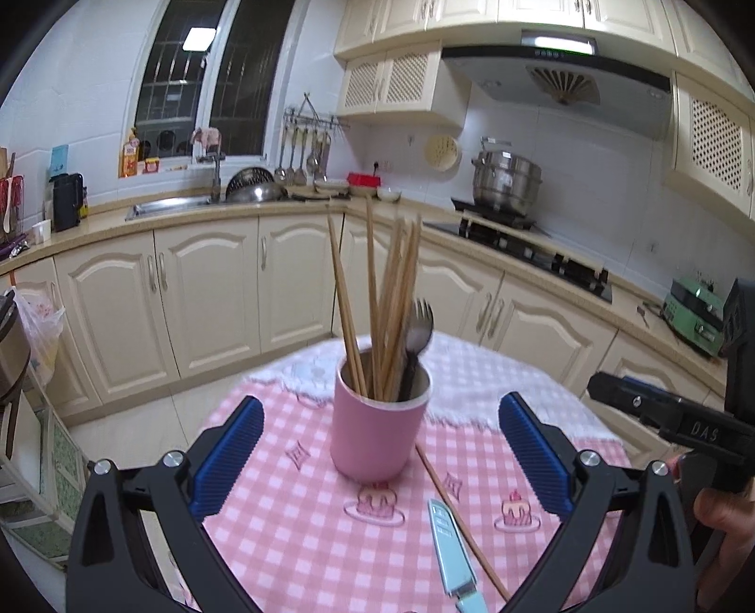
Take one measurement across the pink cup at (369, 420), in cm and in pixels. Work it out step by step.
Physical span ≈ 7.4 cm
Edge pixels: (331, 417), (420, 426)
Span in pixels = √((420 - 331)² + (426 - 417)²) = 89 px
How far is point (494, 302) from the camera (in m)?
0.894
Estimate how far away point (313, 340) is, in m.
1.551
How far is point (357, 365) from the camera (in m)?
0.245
